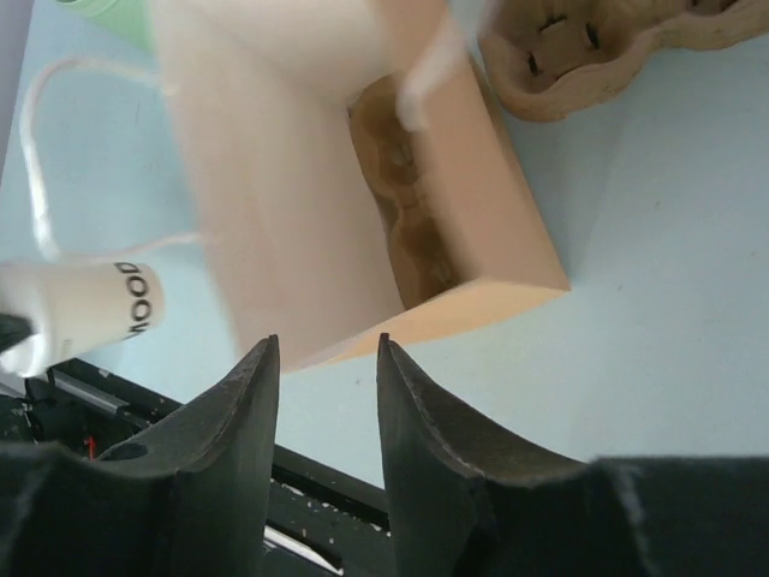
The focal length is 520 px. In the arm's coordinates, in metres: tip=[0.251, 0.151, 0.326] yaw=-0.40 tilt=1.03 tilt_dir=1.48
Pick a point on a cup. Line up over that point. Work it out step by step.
Cup: pixel (89, 305)
Going straight down, the gripper lands at: (498, 331)
Gap right in the picture ≈ -0.270 m
Gap up in the picture ≈ 0.018 m
Picture right, in the arm's axes = (cos(yaw), sin(yaw)) = (cos(-0.40), sin(-0.40)) = (0.921, -0.389)
Picture up, in the arm's axes = (-sin(yaw), cos(yaw)) = (0.389, 0.921)
Move = gap right · picture right + gap up · picture up = -0.270 · (0.921, -0.389) + 0.018 · (0.389, 0.921) = (-0.242, 0.122) m
Goal = tip + move = (0.251, 0.151) + (-0.242, 0.122) = (0.009, 0.273) m
Distance to move = √((-0.242)² + 0.122²) = 0.271 m
Lined up before moving (within 0.02 m)? 0.271 ≥ 0.02, so no
